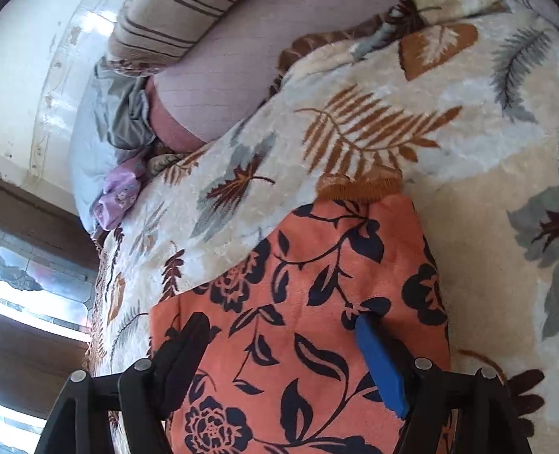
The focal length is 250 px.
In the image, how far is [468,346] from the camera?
9.2 cm

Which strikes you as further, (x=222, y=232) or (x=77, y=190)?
(x=77, y=190)

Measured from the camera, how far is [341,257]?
0.132 metres

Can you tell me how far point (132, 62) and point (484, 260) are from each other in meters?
0.481

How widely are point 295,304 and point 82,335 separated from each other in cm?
116.0

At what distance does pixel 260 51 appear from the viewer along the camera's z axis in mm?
312

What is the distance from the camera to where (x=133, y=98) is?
42.3 centimetres

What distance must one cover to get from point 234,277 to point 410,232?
126 mm

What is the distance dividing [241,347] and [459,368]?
136 mm

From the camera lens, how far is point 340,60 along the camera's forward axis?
0.270m

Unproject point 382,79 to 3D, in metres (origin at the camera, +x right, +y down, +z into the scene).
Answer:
(0.110, -0.164, 0.214)

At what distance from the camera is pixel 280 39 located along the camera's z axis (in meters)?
0.293

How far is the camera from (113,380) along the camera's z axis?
0.060 meters

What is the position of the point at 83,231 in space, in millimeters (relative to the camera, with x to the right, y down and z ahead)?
(-971, -4, 924)

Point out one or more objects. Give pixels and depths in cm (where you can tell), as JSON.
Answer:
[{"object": "garment", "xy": [295, 326], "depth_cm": 13.1}, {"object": "window", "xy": [5, 278]}]

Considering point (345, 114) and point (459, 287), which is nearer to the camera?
point (459, 287)

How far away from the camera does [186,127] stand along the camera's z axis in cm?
43.0
